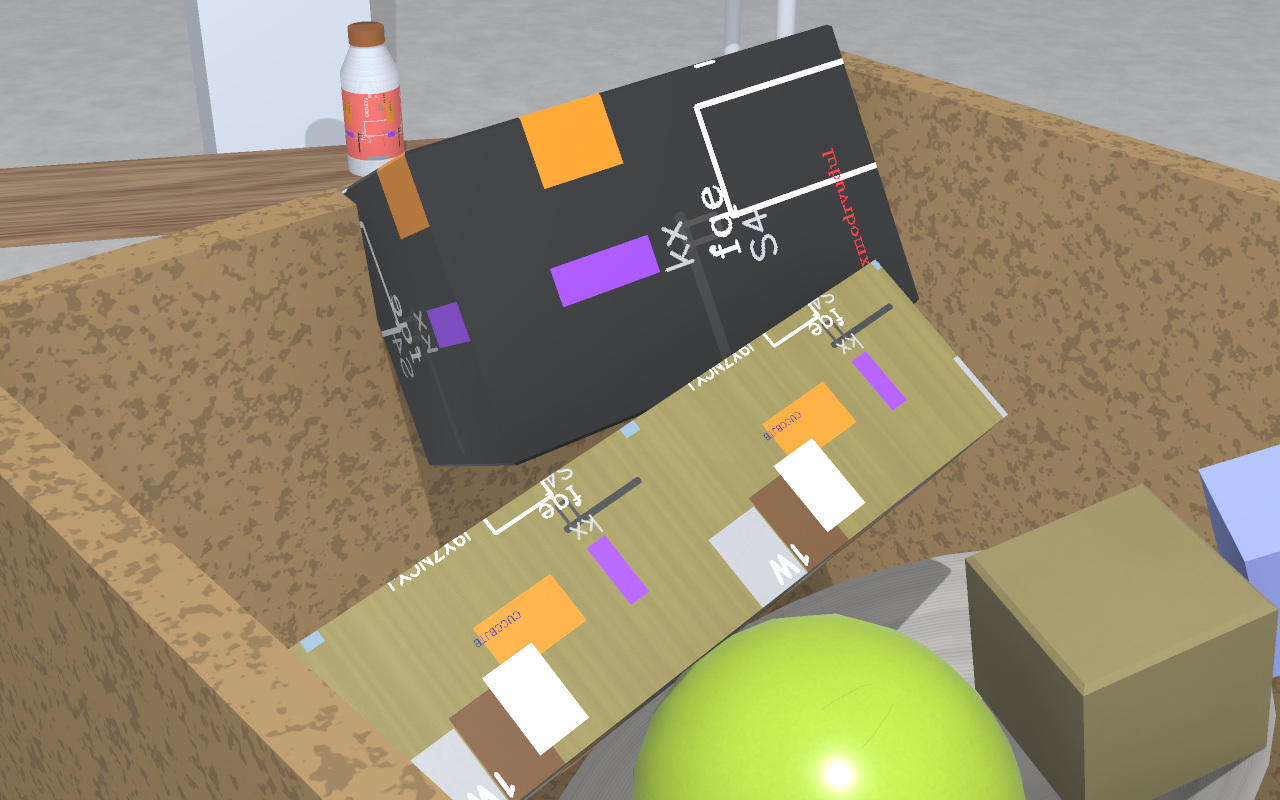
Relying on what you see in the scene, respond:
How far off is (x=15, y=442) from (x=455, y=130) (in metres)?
2.675

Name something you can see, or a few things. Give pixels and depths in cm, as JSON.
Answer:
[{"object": "box", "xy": [654, 544], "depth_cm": 33.0}]

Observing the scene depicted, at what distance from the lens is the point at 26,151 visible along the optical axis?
2.795m

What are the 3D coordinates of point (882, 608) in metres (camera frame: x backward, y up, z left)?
(-0.449, -0.059, -0.069)

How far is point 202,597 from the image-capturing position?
0.799ft

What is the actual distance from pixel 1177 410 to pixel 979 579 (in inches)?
5.36

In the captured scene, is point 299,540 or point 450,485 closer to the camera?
point 299,540

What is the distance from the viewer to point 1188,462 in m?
0.433

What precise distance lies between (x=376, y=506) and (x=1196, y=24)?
349.2 cm

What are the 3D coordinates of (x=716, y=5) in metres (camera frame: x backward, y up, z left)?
(-3.660, 0.917, -0.178)

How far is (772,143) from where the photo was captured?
0.385m

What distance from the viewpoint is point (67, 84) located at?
312.8 centimetres

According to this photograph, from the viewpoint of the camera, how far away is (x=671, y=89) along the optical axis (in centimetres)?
37.3

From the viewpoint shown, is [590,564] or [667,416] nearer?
[590,564]

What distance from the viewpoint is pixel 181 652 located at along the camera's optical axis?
0.760ft

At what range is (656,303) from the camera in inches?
14.52

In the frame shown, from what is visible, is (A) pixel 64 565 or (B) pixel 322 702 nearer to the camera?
(B) pixel 322 702

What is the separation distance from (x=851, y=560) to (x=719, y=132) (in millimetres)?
220
